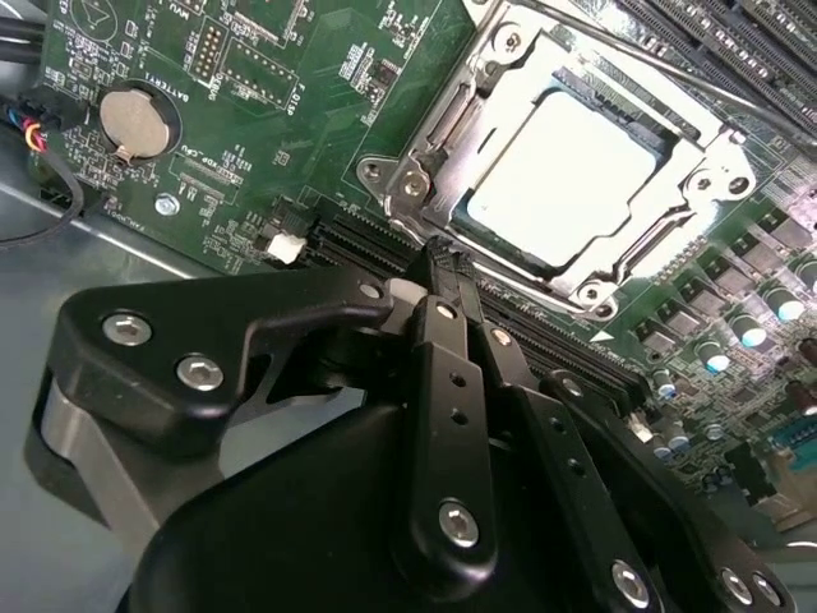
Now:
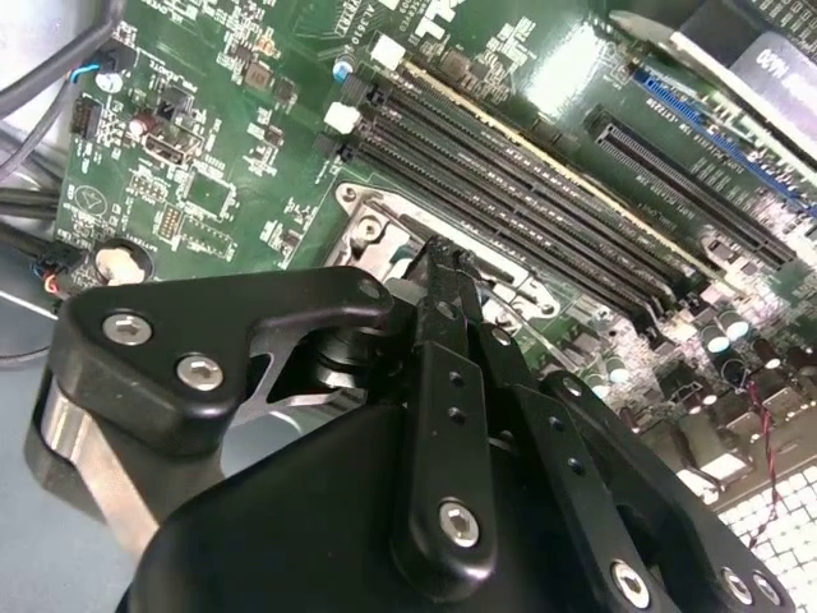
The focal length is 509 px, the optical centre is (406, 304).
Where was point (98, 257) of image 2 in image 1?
[104, 107]
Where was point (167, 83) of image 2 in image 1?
out of view
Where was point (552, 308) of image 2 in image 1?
[745, 183]
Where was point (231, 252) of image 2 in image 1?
[295, 99]
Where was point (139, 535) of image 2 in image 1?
on the gripper
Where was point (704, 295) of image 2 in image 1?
out of view
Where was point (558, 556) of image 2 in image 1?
on the gripper
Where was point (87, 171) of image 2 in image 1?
out of view
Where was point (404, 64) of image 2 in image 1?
out of view
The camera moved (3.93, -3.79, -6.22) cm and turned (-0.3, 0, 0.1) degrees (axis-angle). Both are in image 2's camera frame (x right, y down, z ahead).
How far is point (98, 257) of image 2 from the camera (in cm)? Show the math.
In image 1: (104, 107)
Lens distortion: small
Without the rotation = (104, 107) rotated by (0.3, 0, -0.1) degrees = (103, 104)
Disparity in y = 104 - 257 = -153 px
Pixels from centre = 104 - 304 = -200 px
Depth = (focal length * move down - pixels from centre * move ahead) / disparity = (509 * (-3.79) - (-200) * (-6.22)) / (-153) = (-1929.11 - 1244) / (-153) = -3173.11 / (-153) = 20.7 cm
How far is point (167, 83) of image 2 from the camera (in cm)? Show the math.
In image 1: out of view, so can't triangulate
Depth by eye: about 16.8 cm
